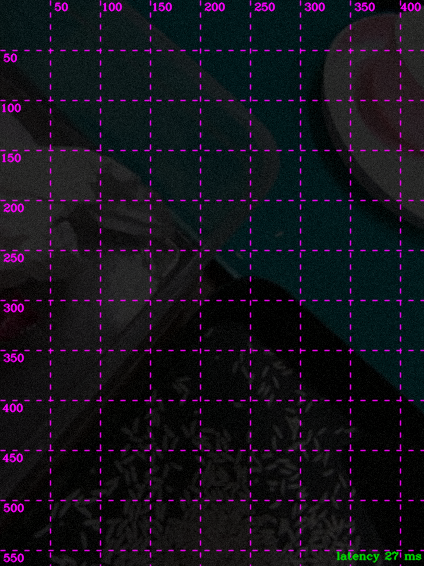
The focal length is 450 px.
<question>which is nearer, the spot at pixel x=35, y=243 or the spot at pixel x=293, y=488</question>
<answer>the spot at pixel x=35, y=243</answer>
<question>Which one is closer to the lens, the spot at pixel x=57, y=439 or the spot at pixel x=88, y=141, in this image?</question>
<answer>the spot at pixel x=57, y=439</answer>
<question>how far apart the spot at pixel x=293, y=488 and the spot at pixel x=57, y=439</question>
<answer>0.112 m</answer>
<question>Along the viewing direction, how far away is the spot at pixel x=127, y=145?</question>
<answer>0.247 m</answer>
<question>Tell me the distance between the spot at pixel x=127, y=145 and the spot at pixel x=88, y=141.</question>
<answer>0.022 m</answer>
